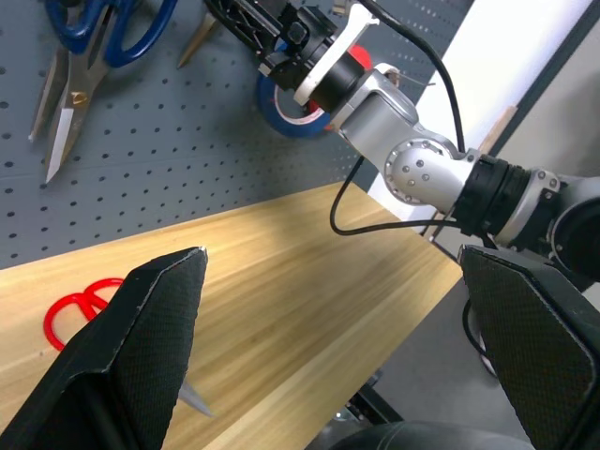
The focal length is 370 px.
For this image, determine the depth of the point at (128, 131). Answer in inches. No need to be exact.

Maybe 13in.

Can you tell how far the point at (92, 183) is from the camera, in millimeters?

That's 343mm.

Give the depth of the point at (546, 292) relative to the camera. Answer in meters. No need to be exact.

Depth: 0.07m.

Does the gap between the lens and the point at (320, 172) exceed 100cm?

no

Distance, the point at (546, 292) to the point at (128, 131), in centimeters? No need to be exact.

That's roughly 35cm.

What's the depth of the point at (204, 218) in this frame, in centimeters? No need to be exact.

Estimated at 50cm.

